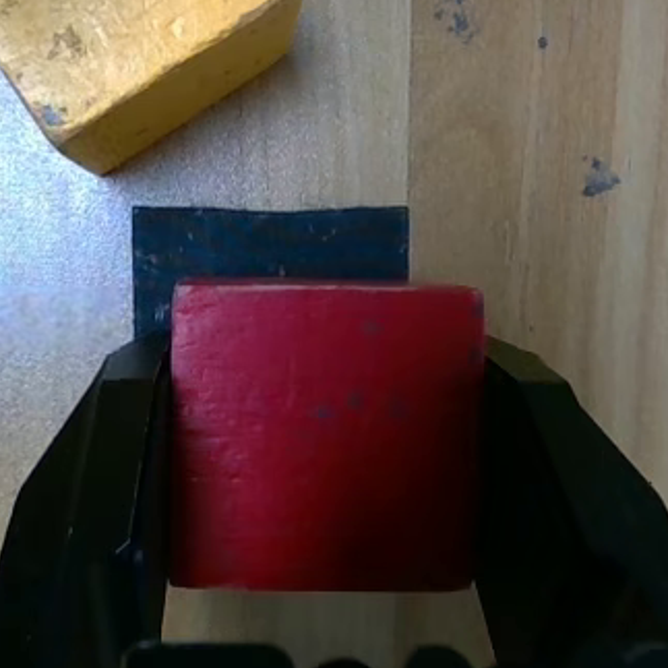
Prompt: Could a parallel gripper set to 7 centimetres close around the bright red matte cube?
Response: yes

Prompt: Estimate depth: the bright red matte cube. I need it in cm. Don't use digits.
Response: eleven centimetres

